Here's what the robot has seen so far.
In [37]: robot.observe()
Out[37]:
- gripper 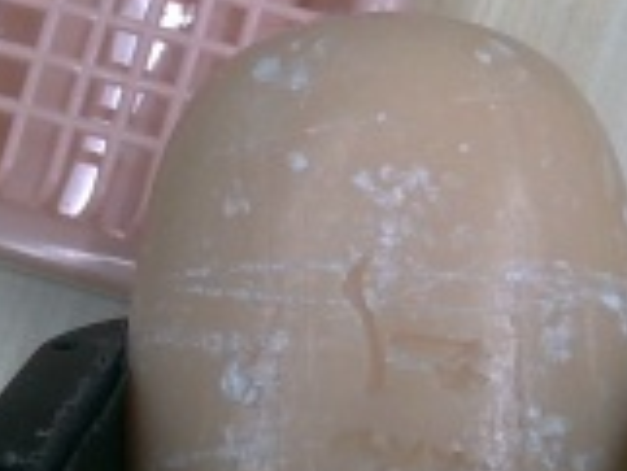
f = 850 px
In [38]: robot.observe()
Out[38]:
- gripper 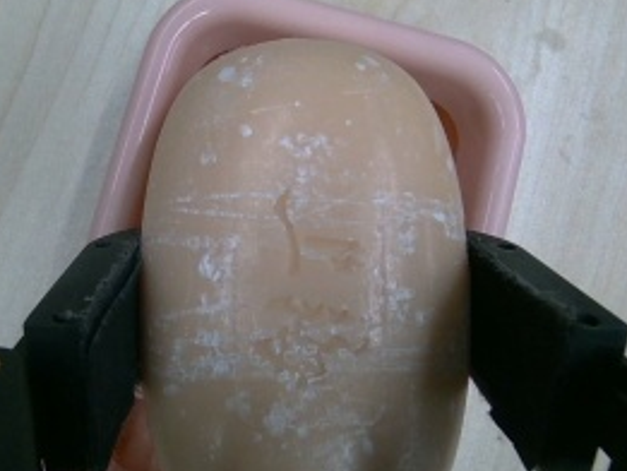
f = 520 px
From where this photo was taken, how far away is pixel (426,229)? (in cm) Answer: 8.2
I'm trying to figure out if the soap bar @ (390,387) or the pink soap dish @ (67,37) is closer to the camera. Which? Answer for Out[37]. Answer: soap bar
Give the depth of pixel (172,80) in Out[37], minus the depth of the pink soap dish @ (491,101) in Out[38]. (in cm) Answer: 4.0
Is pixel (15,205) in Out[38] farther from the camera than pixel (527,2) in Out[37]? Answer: no
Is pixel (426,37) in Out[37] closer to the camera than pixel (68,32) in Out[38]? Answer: yes
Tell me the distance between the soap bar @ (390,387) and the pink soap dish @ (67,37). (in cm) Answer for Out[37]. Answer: 11.1
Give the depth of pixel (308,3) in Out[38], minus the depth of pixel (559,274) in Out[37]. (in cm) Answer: 3.8
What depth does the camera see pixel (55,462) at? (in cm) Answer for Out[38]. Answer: 6.6
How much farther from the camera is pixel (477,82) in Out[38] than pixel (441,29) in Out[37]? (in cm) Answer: 2.5
